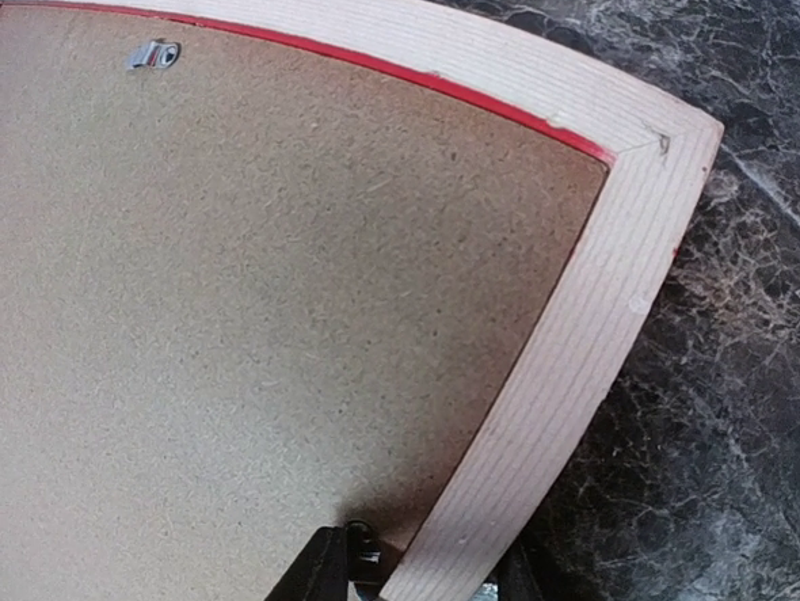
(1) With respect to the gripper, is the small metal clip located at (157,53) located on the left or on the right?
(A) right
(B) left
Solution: B
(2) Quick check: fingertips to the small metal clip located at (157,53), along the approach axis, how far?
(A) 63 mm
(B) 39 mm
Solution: A
